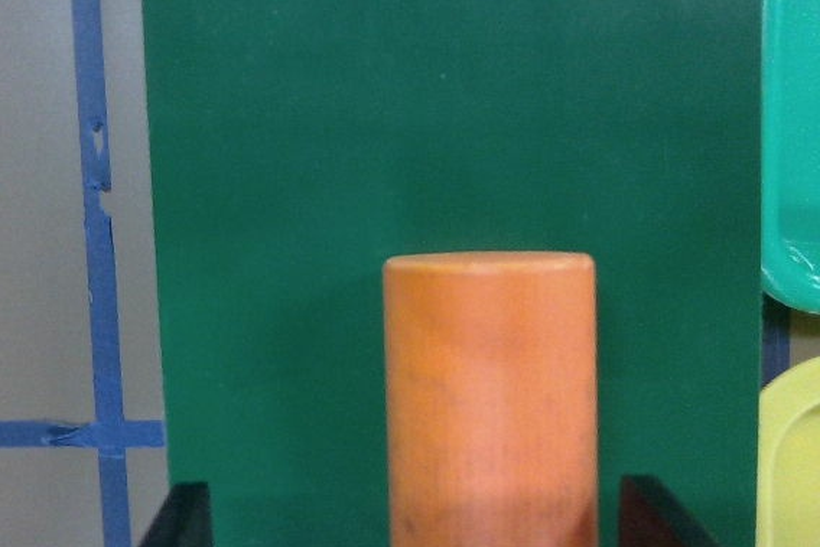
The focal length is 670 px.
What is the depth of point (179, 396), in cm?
16.9
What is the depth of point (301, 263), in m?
0.167
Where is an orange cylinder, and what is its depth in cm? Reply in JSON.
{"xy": [491, 331], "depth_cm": 13.3}
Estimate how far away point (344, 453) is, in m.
0.171
